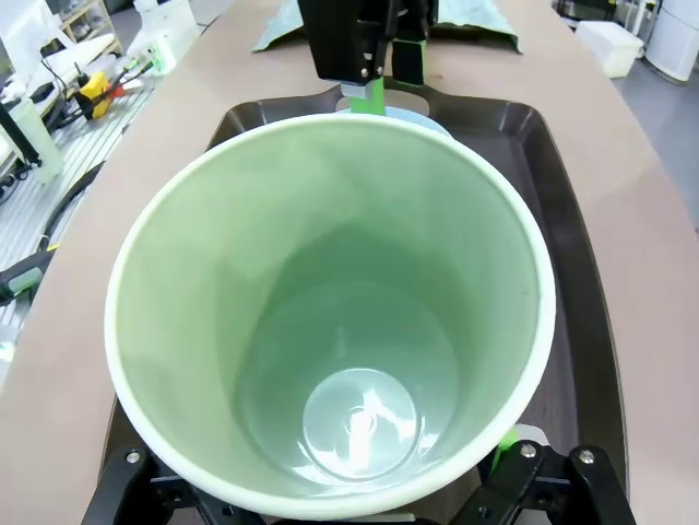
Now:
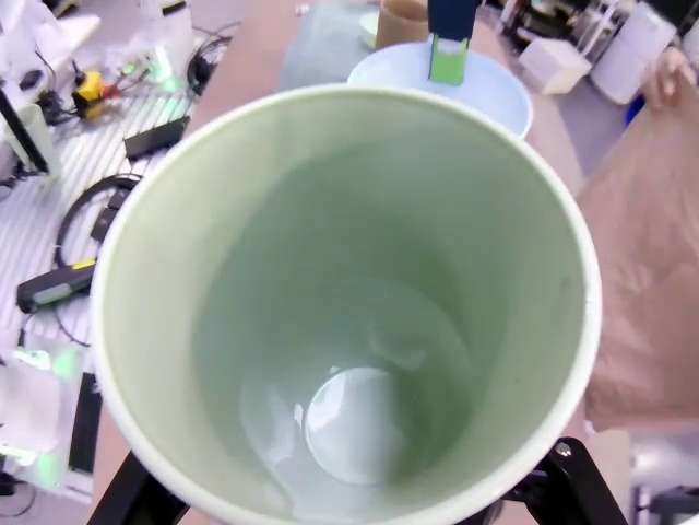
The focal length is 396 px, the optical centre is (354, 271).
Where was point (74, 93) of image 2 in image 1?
[76, 93]
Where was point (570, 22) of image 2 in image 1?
[612, 1]
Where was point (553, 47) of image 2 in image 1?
[601, 28]
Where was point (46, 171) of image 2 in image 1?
[37, 162]
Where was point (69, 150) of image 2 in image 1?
[72, 149]
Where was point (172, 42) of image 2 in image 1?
[172, 31]
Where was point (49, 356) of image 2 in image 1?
[12, 346]
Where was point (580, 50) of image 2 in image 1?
[629, 31]
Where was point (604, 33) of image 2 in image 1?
[648, 11]
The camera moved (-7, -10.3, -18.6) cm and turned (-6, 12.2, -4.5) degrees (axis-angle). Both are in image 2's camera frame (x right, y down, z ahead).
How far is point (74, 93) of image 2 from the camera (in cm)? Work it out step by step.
Match in image 1: (76, 93)
Lens distortion: too large to triangulate
Depth ≈ 64.1 cm
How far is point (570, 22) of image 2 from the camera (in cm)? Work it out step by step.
Match in image 1: (612, 1)
Lens distortion: too large to triangulate
Depth ≈ 209.5 cm
